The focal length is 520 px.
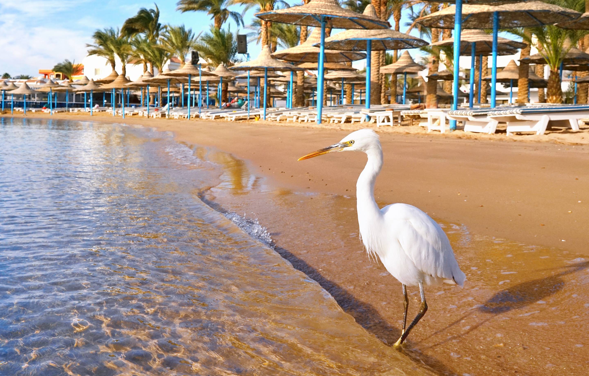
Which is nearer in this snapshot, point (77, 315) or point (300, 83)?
point (77, 315)

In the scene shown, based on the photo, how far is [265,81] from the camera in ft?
94.3

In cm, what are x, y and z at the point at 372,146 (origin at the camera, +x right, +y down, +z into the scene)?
(52, -29, 354)

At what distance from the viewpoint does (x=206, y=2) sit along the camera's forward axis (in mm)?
37451

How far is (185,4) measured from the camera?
3775 centimetres

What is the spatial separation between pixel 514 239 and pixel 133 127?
2761 centimetres

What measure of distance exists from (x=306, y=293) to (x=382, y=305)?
20.7 inches

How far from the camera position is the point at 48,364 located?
9.06 ft

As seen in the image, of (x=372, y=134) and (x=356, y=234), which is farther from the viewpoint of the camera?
(x=356, y=234)

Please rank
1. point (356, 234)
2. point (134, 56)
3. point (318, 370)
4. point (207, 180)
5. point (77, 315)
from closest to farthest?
point (318, 370) < point (77, 315) < point (356, 234) < point (207, 180) < point (134, 56)

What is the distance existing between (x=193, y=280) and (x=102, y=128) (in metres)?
27.6

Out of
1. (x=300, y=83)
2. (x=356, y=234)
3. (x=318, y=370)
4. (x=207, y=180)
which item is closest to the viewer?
(x=318, y=370)

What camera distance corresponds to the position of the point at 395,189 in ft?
23.5

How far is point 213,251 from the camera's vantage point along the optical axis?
4.79 meters

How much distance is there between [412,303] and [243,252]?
66.4 inches

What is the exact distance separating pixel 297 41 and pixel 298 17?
19589 mm

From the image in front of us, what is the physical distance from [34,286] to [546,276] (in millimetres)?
3749

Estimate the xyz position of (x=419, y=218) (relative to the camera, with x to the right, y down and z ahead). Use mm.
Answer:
(750, 176, 3262)

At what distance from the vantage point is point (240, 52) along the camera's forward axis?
127 feet

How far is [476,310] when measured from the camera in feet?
11.8

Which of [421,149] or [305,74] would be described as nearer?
[421,149]

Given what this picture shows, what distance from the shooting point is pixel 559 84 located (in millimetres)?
26055

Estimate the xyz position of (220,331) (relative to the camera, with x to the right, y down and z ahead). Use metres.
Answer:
(-0.45, 0.85, 3.19)
